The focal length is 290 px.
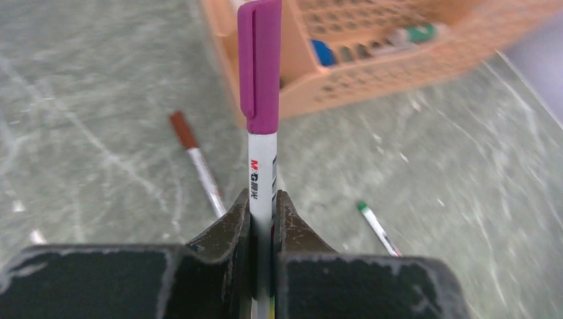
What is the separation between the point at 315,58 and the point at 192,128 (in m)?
0.138

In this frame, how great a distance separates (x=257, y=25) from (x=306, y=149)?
0.768 feet

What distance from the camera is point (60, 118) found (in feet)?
0.856

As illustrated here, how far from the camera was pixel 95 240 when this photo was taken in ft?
0.799

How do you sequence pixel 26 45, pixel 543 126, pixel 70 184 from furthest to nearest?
pixel 543 126 → pixel 26 45 → pixel 70 184

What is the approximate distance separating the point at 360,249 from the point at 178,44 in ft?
0.955

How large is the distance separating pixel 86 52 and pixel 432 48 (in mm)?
335

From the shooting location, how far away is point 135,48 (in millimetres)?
295

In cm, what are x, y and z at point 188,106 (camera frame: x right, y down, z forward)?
(-9.4, -5.6, 29.3)

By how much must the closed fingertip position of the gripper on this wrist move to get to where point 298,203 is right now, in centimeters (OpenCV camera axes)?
(2.4, 2.5, 14.5)

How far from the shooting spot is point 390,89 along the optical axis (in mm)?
347

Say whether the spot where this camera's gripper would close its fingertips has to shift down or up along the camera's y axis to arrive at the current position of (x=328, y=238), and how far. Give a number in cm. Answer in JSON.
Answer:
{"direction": "down", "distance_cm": 6.2}

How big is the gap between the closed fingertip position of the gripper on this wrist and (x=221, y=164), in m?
0.147

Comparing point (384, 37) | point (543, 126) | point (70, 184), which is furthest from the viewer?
point (543, 126)

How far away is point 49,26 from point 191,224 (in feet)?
0.790

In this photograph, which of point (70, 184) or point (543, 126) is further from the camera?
point (543, 126)

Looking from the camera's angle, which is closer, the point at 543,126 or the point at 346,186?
the point at 346,186

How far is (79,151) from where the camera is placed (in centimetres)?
25.8

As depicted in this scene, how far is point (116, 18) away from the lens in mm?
298

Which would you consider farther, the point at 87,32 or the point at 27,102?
the point at 87,32

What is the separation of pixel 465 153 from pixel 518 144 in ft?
0.312

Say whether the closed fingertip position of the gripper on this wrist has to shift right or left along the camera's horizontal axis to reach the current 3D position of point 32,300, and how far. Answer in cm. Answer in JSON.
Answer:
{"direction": "left", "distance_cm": 2.1}

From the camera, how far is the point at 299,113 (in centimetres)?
31.8

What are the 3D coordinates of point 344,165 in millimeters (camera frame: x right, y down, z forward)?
(71, 5, 317)

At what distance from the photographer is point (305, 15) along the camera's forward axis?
28.6cm

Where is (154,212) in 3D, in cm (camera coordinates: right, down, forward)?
(-11.5, 4.6, 26.0)

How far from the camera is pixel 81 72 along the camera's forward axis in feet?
0.905
